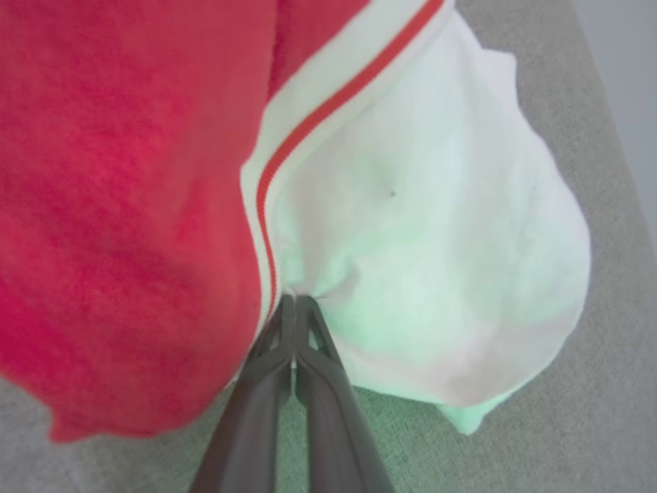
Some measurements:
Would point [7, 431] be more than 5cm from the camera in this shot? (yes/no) Yes
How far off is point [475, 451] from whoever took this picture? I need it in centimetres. 13.5
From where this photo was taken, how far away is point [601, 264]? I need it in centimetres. 18.4
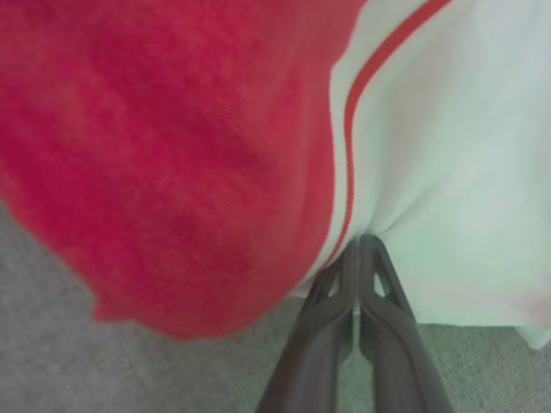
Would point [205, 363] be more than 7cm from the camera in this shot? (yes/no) Yes
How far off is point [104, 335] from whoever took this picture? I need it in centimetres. 10.2
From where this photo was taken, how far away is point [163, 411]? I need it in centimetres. 10.6
